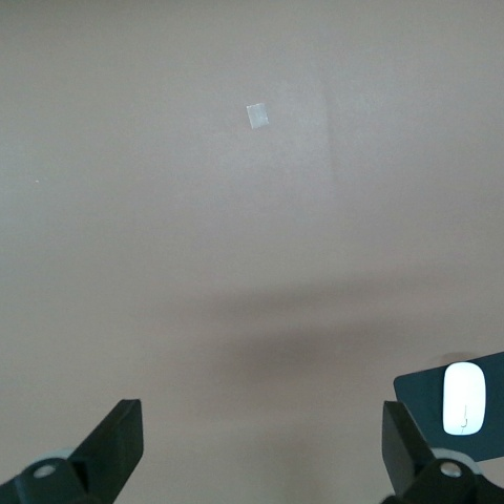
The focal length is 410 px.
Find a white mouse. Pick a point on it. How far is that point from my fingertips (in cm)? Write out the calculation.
Where the fingertips would meet: pixel (263, 410), depth ≈ 16.4 cm
White mouse: pixel (464, 406), depth ≈ 57.6 cm
Forward = object depth − fingertip depth = 57.6 − 16.4 = 41.2 cm
Right of the fingertips ≈ 26.1 cm
Down from the fingertips ≈ 15.2 cm
Total distance = √(forward² + right² + down²) = √(41.2² + 26.1² + 15.2²) = 51.1 cm
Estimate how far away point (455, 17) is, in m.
0.52
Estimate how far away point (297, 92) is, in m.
0.54
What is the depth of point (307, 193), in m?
0.56
